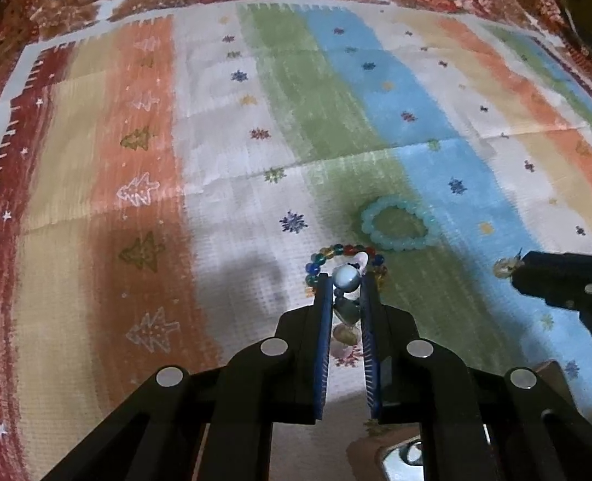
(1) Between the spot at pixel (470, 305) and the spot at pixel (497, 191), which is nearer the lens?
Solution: spot at pixel (470, 305)
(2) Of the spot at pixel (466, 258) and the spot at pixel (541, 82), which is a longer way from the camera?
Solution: spot at pixel (541, 82)
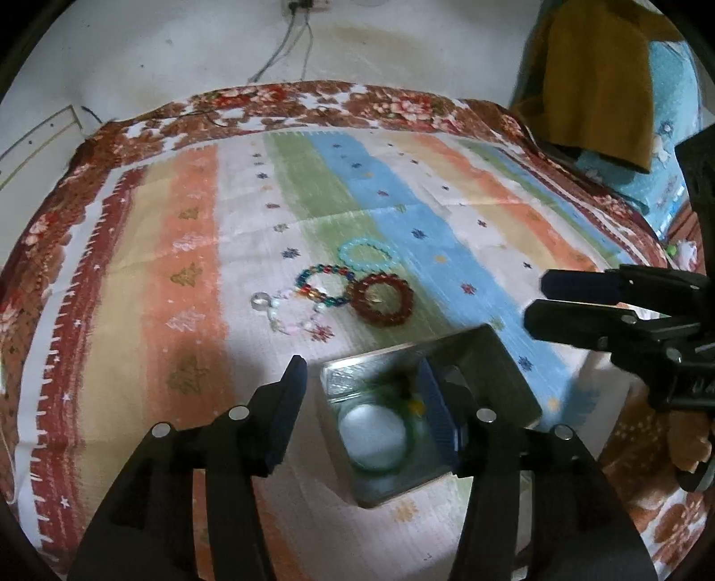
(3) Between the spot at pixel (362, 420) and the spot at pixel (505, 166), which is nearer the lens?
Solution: spot at pixel (362, 420)
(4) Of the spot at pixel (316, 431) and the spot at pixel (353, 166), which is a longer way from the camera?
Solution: spot at pixel (353, 166)
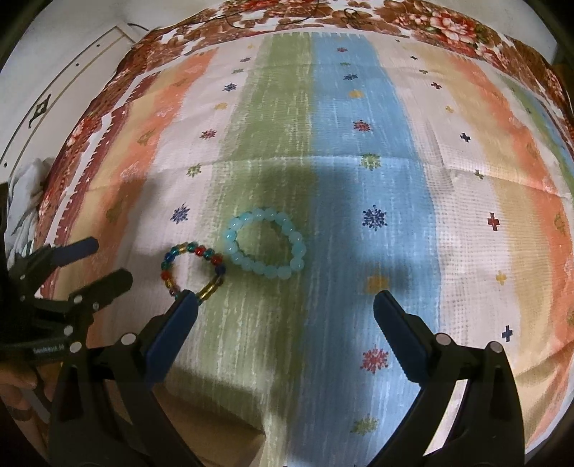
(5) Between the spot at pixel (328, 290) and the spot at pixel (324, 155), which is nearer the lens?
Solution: spot at pixel (328, 290)
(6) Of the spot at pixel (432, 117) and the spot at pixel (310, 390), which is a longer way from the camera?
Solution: spot at pixel (432, 117)
